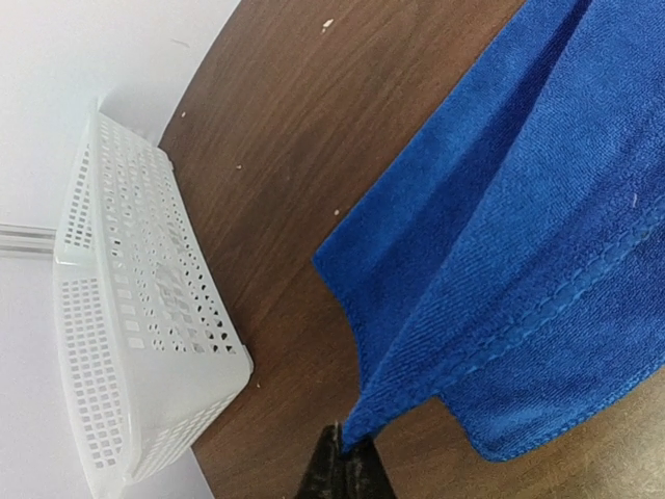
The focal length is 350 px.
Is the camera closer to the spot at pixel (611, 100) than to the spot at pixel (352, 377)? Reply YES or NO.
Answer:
YES.
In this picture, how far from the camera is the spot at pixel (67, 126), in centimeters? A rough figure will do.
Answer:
About 30cm.
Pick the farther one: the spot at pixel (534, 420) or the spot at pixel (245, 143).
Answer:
The spot at pixel (245, 143).
